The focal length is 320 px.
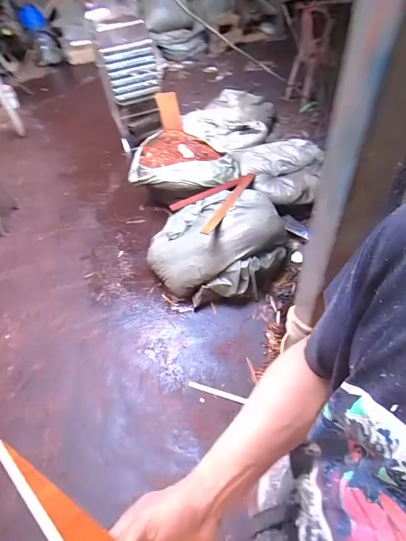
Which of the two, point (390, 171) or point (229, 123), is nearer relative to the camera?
point (390, 171)

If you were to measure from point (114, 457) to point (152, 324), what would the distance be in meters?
0.59

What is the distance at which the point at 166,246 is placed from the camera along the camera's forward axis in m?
1.71

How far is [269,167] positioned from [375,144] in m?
1.87

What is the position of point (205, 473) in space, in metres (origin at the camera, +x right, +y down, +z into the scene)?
(0.003, 0.226, 0.358)

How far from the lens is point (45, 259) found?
6.452ft

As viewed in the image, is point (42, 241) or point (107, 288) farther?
point (42, 241)

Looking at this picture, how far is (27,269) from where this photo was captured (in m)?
1.90

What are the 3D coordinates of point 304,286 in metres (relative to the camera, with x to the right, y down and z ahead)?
(0.166, 0.026, 0.528)

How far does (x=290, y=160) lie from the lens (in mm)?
2119

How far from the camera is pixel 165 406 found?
53.68 inches

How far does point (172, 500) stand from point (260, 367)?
1.15 meters

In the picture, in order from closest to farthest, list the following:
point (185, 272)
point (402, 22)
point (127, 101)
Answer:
point (402, 22) < point (185, 272) < point (127, 101)

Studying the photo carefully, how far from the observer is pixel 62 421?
4.393ft

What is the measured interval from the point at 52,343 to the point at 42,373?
160 millimetres

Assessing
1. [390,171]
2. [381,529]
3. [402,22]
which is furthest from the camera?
[390,171]

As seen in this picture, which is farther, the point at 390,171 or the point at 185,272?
the point at 185,272

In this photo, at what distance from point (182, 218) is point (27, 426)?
1.20 m

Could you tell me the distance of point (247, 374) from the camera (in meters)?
1.41

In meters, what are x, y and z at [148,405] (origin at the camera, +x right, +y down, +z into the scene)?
(-0.231, 0.572, 1.370)

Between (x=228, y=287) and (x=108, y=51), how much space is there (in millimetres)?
1818

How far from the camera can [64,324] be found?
1.70 metres

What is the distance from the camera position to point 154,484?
120.4 centimetres
